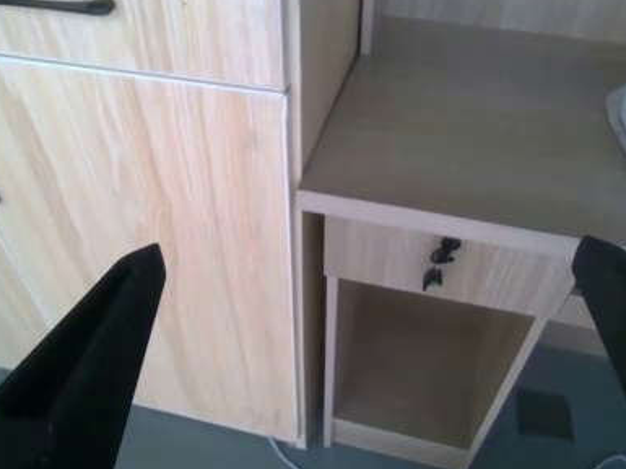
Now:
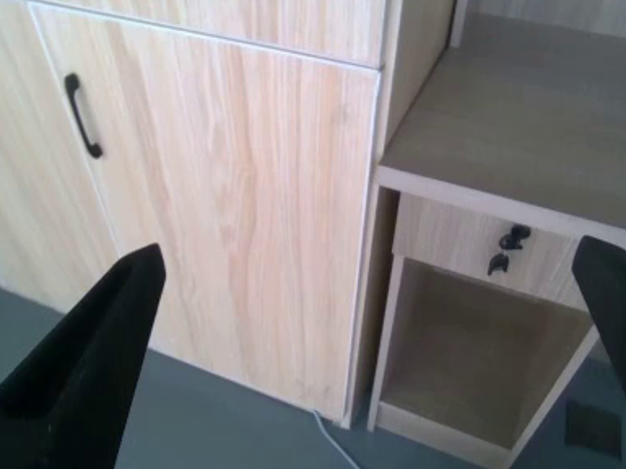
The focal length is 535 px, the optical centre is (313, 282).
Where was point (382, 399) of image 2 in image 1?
[336, 416]
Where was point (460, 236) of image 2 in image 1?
[391, 254]
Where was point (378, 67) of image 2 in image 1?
[283, 90]
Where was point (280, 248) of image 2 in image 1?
[207, 281]
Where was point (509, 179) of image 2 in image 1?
[433, 192]
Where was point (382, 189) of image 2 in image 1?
[306, 213]
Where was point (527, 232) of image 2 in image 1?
[457, 244]
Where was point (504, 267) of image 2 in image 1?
[439, 281]
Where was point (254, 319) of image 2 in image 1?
[191, 354]
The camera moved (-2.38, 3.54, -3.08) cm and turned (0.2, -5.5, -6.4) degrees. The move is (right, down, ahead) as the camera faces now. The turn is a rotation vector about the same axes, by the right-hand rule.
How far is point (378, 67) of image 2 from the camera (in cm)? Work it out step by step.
In image 1: (283, 90)
Lens distortion: small
Corrected for the turn = (283, 90) rotated by (-0.2, 5.5, 6.4) degrees = (356, 93)
Shift in y = 93 - 67 = 26 px
Pixels from centre = 93 - 282 = -189 px
Depth = (focal length * move down - pixels from centre * move ahead) / shift = (535 * 3.54 - (-189) * (-3.08)) / 26 = (1893.9 - 582.12) / 26 = 1311.78 / 26 = 50.5 cm
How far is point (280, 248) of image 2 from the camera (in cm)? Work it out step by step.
In image 1: (207, 281)
Lens distortion: small
Corrected for the turn = (207, 281) rotated by (-0.2, 5.5, 6.4) degrees = (260, 274)
Shift in y = 274 - 248 = 26 px
Pixels from centre = 274 - 282 = -8 px
Depth = (focal length * move down - pixels from centre * move ahead) / shift = (535 * 3.54 - (-8) * (-3.08)) / 26 = (1893.9 - 24.64) / 26 = 1869.26 / 26 = 71.9 cm
